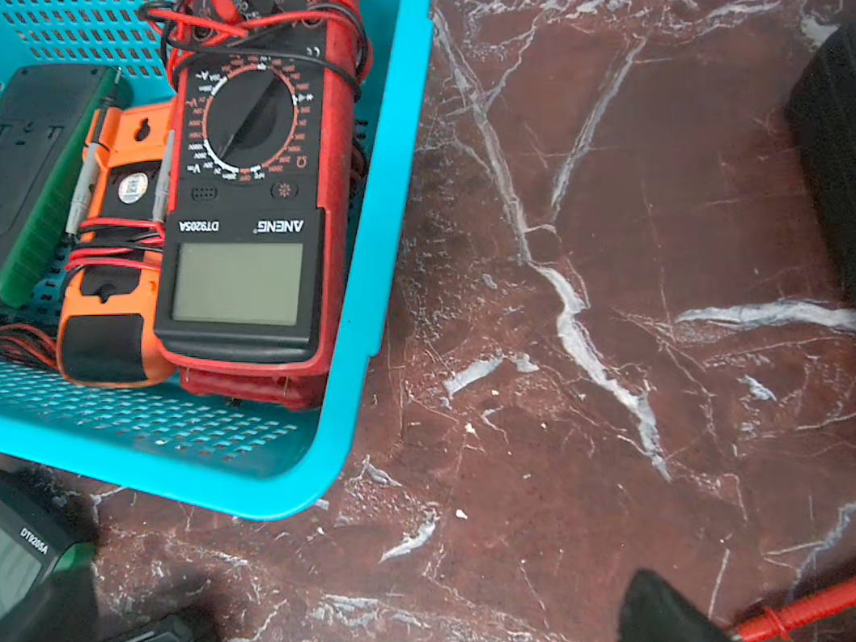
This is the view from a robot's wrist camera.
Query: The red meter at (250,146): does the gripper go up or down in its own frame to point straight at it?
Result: Up
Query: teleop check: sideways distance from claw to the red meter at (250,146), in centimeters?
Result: Left: 4.7 cm
